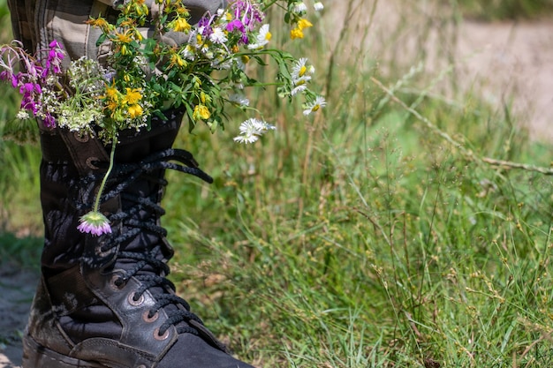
As the crow flies, the purple flower @ (94, 224) to the small white wildflower @ (253, 131) is 0.16 m.
For the boot shaft @ (84, 179), the width is 0.13 m.
Along its longest axis, the small white wildflower @ (253, 131) measures 0.04 m.
